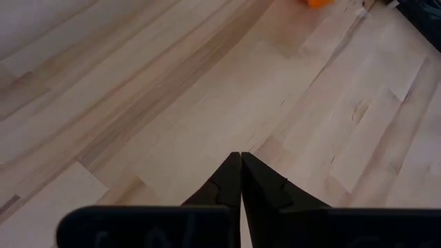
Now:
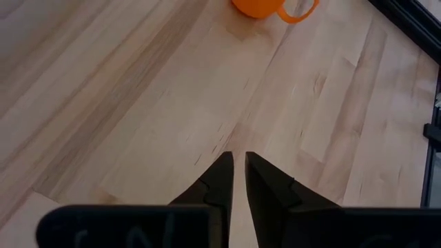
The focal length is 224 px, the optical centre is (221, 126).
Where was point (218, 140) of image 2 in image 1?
[248, 149]
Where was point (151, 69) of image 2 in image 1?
[198, 71]
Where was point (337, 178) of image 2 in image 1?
hidden
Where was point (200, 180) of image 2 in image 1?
on the gripper
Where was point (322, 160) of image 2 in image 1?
[351, 191]
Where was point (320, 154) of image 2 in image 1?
[350, 185]
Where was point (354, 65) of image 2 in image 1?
[400, 99]
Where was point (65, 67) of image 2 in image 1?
[124, 57]
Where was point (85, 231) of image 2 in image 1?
on the gripper
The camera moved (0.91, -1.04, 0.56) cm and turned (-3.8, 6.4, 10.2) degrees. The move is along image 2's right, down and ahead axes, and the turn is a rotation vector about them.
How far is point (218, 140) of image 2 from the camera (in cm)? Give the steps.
Same point in image 1: (248, 149)
Lens distortion: small
With the camera's turn undone = (248, 149) rotated by (3.8, -6.4, -10.2) degrees = (225, 131)
Parallax in y = 131 − 140 = -9 px, too small to triangulate
Estimated depth ≈ 26.6 cm
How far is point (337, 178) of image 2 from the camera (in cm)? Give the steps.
Same point in image 1: hidden, so can't triangulate
Estimated depth ≈ 31.5 cm
